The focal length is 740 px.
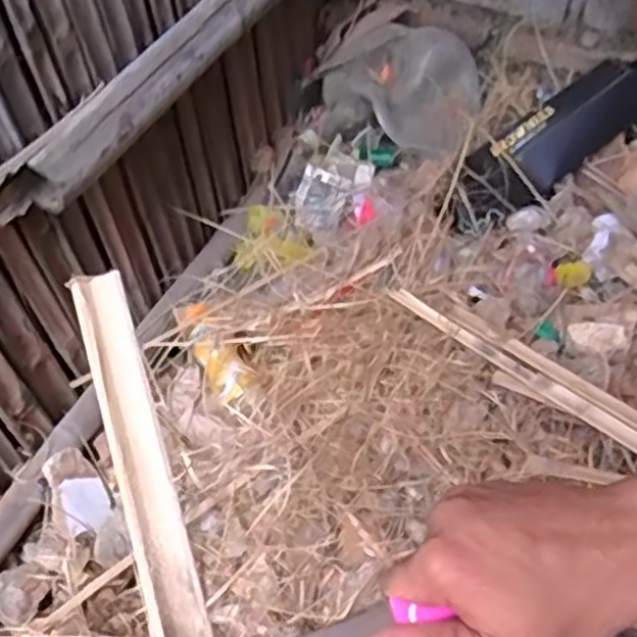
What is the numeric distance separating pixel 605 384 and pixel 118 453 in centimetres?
77.3

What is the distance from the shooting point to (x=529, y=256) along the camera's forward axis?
1.102 metres

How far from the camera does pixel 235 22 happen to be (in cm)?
100.7

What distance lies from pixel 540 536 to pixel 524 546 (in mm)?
10

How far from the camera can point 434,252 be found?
1.060 metres

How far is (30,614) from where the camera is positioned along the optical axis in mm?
780

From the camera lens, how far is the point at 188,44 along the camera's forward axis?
94.2 centimetres

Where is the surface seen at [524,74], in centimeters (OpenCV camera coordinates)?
(33.8, -38.5, 132.7)

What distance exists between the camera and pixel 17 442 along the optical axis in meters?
0.872

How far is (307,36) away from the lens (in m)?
1.338

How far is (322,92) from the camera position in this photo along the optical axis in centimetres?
131.6

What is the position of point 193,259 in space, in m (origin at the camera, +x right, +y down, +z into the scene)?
(-0.189, -0.077, 1.149)

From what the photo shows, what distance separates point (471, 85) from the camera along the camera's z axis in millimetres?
1309

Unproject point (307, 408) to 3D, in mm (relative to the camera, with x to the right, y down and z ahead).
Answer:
(-15, 125, 968)
